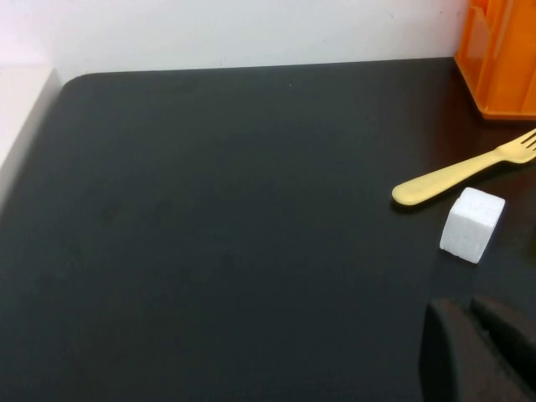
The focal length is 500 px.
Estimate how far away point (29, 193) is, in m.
0.402
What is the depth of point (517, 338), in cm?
9.2
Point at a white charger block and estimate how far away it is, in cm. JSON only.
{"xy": [475, 213], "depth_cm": 31.7}
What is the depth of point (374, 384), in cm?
26.8
